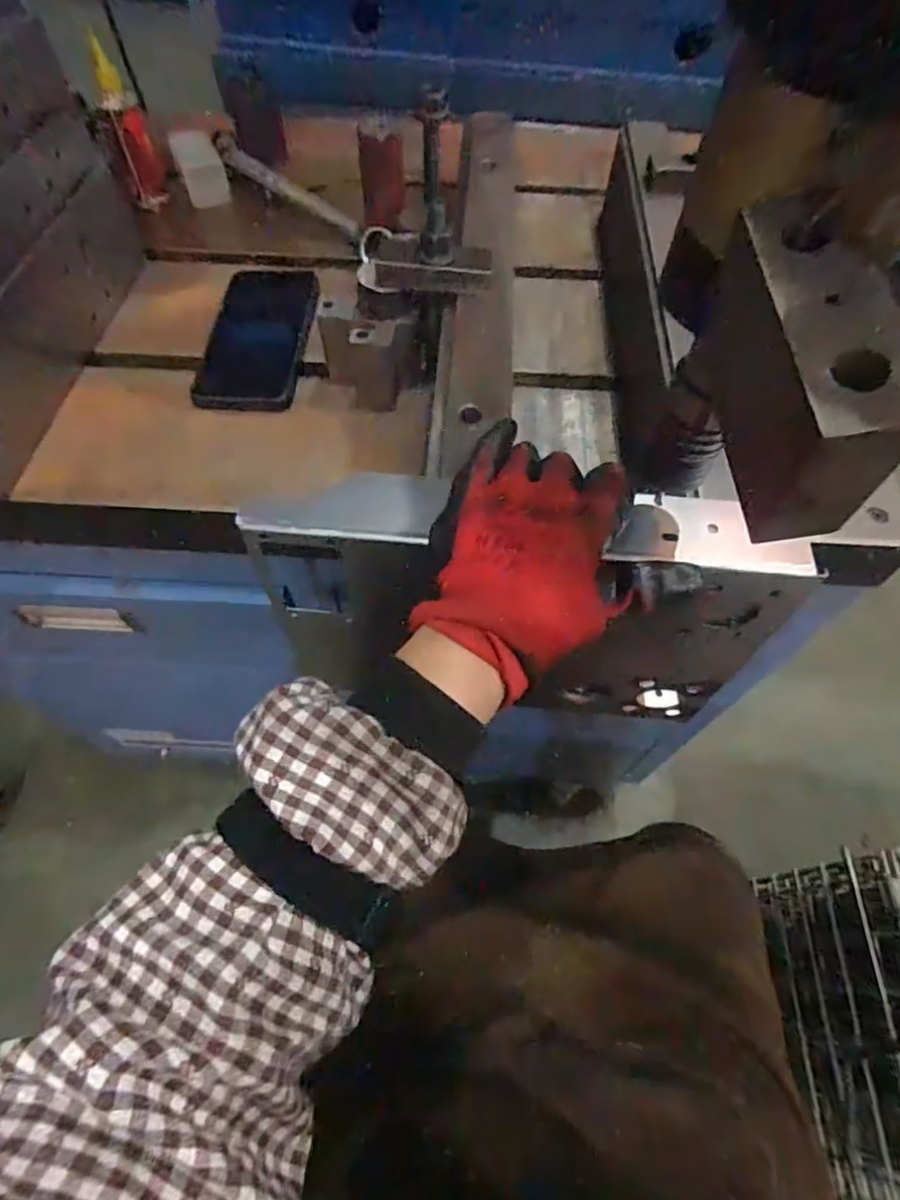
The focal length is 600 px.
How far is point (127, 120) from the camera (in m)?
0.563
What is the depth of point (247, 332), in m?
0.517
